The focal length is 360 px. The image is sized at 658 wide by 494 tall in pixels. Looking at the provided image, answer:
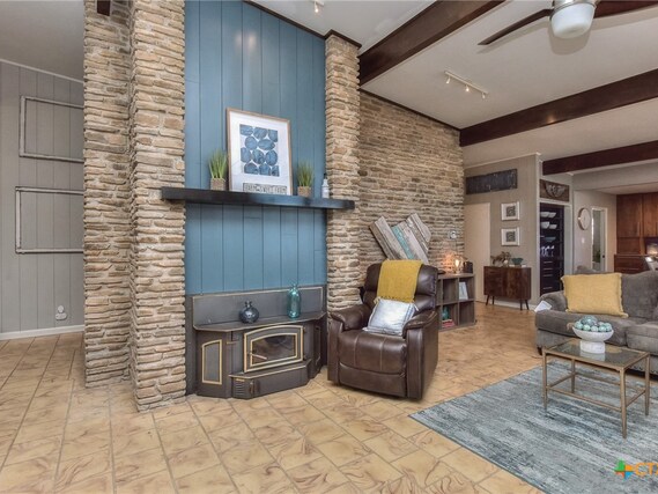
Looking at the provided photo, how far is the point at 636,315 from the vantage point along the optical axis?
359 cm

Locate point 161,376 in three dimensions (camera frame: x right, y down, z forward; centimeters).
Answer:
(-130, 101, 285)

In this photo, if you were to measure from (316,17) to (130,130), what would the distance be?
2064 mm

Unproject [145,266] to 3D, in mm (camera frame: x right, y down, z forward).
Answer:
(-1396, 149, 2798)

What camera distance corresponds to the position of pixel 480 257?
7334 millimetres

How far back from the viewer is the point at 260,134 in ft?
11.1

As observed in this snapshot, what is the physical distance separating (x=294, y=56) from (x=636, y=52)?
11.5 feet

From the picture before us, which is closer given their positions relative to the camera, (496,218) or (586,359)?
(586,359)

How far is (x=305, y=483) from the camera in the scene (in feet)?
6.25

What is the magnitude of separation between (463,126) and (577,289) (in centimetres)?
343

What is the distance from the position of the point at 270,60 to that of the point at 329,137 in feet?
2.97

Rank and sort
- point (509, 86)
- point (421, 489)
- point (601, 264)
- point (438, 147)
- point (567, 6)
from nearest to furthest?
1. point (421, 489)
2. point (567, 6)
3. point (509, 86)
4. point (438, 147)
5. point (601, 264)

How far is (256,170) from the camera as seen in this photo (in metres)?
3.33

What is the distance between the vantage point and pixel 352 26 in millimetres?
3677

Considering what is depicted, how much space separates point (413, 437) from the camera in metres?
2.31

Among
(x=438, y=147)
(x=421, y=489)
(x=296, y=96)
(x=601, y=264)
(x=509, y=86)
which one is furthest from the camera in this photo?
(x=601, y=264)

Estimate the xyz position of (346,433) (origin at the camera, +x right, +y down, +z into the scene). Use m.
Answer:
(0.12, 1.24, 2.39)

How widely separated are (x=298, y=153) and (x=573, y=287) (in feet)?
11.0

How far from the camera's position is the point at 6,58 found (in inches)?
179

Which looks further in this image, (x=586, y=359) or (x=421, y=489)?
(x=586, y=359)

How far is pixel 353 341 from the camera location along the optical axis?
3008 millimetres

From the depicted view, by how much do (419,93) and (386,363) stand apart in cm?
376

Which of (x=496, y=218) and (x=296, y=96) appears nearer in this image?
(x=296, y=96)
